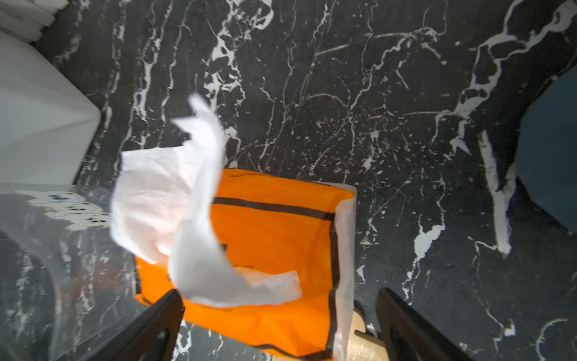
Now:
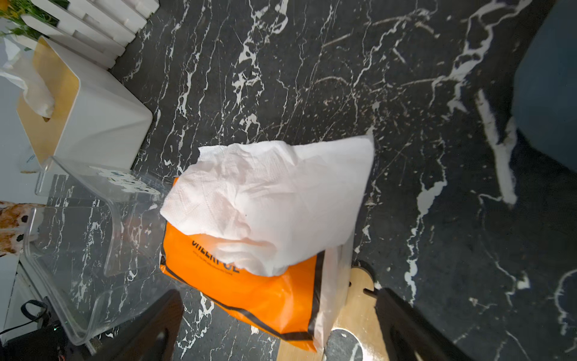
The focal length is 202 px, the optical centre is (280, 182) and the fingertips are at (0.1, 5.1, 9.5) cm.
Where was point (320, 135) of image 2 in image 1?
[312, 161]
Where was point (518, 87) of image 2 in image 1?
[525, 136]
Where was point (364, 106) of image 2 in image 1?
[361, 134]
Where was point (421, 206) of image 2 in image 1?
[418, 250]
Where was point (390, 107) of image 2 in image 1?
[390, 139]
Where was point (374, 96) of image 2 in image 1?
[373, 124]
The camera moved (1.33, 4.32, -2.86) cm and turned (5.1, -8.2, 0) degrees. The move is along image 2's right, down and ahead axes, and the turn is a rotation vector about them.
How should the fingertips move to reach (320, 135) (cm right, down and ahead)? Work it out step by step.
Same point in image 1: (312, 161)
Lens distortion: small
Corrected for the turn = (312, 161) rotated by (-5.1, 8.2, 0) degrees = (342, 179)
Disparity in y = 179 - 135 = 44 px
Pixels from centre = 179 - 182 = -3 px
Depth = (focal length * move down - pixels from centre * move ahead) / disparity = (202 * 4.32 - (-3) * (-2.86)) / 44 = (872.64 - 8.58) / 44 = 864.06 / 44 = 19.6 cm
Right of the camera ≈ 3.9 cm
Down from the camera ≈ -4.3 cm
Offset = (right, down, depth) - fingertips = (3.9, -4.3, 19.6) - (0.1, 5.1, 9.5) = (3.8, -9.4, 10.1) cm
If I closed now, would that point be between the fingertips? no
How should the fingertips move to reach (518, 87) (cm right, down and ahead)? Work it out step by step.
Same point in image 1: (525, 136)
Lens distortion: small
Corrected for the turn = (525, 136) rotated by (-5.1, 8.2, 0) degrees = (606, 147)
Disparity in x = 606 - 518 = 88 px
Pixels from centre = 606 - 280 = 326 px
Depth = (focal length * move right - pixels from centre * move ahead) / disparity = (202 * 1.33 - 326 * (-2.86)) / 88 = (268.66 - (-932.36)) / 88 = 1201.02 / 88 = 13.6 cm
Right of the camera ≈ 16.1 cm
Down from the camera ≈ -6.0 cm
Offset = (right, down, depth) - fingertips = (16.1, -6.0, 13.6) - (0.1, 5.1, 9.5) = (16.0, -11.1, 4.1) cm
If I closed now, would that point be between the fingertips? no
